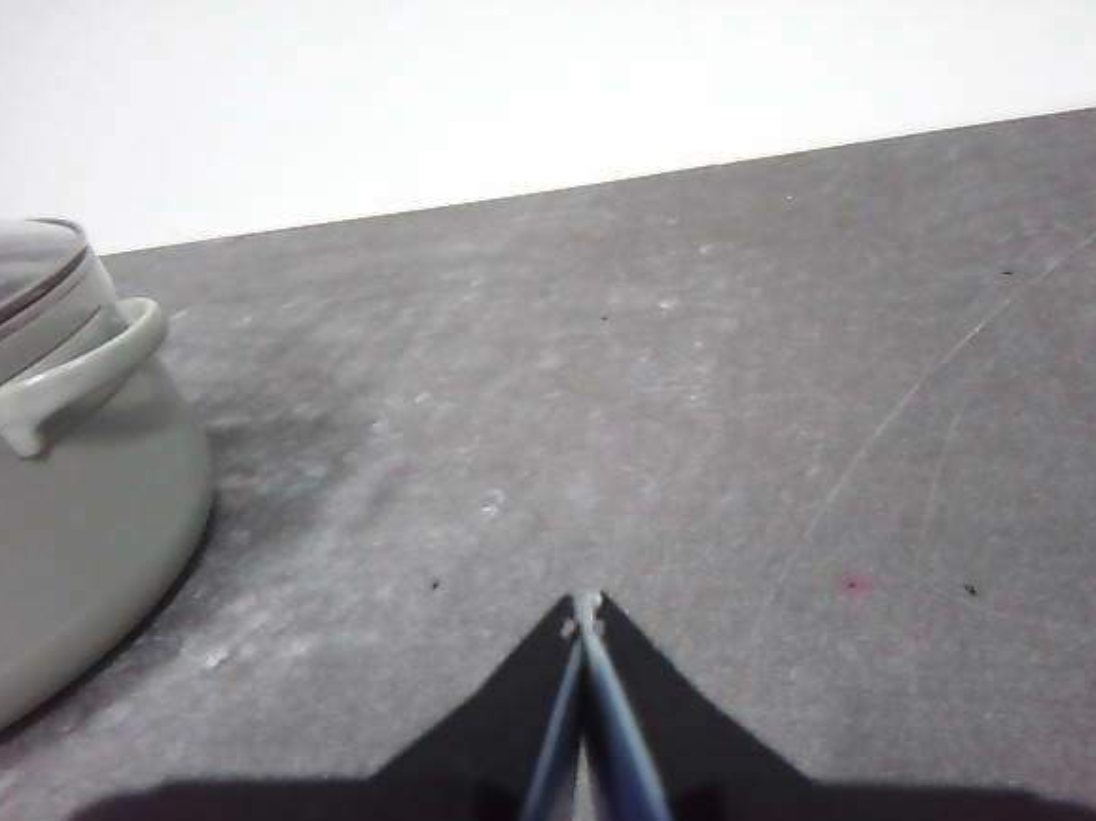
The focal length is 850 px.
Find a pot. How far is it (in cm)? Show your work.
Location: (88, 449)
Edges: (88, 244), (88, 664)
Apparent size = 664 - 244 = 420 px
Actual size ≈ 16.3 cm
Depth = focal length × actual size / apparent size = 850 × 16.3 / 420 = 33.0 cm
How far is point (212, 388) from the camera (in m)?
0.55
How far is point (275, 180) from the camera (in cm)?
83.1
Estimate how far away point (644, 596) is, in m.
0.31
